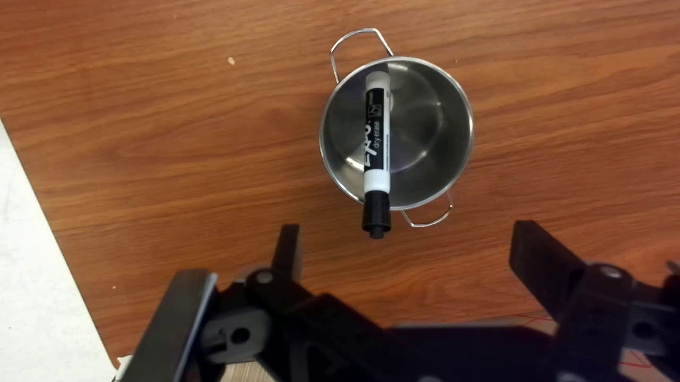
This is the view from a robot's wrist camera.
sensor-to-marker near <377, 155> distance (centimeters) ... 24.8
sensor-to-spot at pixel <536, 136> distance (centimeters) ... 31.2
sensor-to-spot at pixel <195, 74> distance (centimeters) ... 29.5
sensor-to-spot at pixel <85, 262> distance (centimeters) ... 34.9
sensor-to-spot at pixel <97, 192> distance (centimeters) ... 32.6
sensor-to-spot at pixel <273, 167> distance (centimeters) ... 32.0
the spot at pixel <526, 174> observed depth (centimeters) ... 32.4
